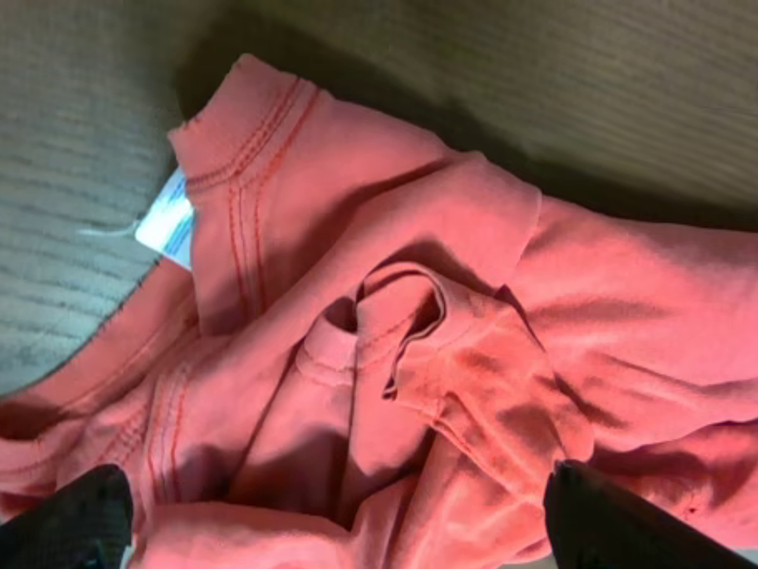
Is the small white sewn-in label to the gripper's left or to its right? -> left
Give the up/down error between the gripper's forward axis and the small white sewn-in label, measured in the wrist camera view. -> up 17 mm
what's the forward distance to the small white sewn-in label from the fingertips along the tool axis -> 91 mm
